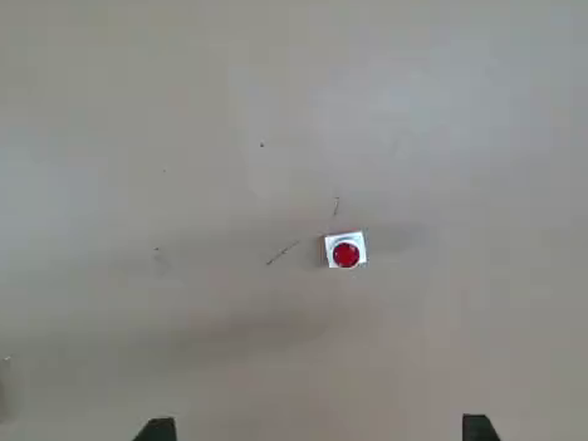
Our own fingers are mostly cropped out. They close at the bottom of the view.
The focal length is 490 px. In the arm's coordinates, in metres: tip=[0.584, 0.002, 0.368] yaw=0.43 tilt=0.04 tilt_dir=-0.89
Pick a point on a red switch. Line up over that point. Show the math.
Red switch: pixel (346, 253)
Spot straight below the gripper: (339, 263)
Offset right in the picture ≈ 0.006 m
Offset up in the picture ≈ 0.008 m
Picture right, in the arm's axes = (cos(yaw), sin(yaw)) = (cos(0.43), sin(0.43)) = (0.909, 0.417)
Picture up, in the arm's axes = (-sin(yaw), cos(yaw)) = (-0.417, 0.909)
Move = offset right × picture right + offset up × picture up = 0.006 × (0.909, 0.417) + 0.008 × (-0.417, 0.909) = (0.002, 0.010) m
Target = tip + move = (0.584, 0.002) + (0.002, 0.010) = (0.586, 0.012) m
Length of the move = √(0.002² + 0.010²) = 0.010 m
Lined up before moving (within 0.02 m)? 0.010 < 0.02, so yes
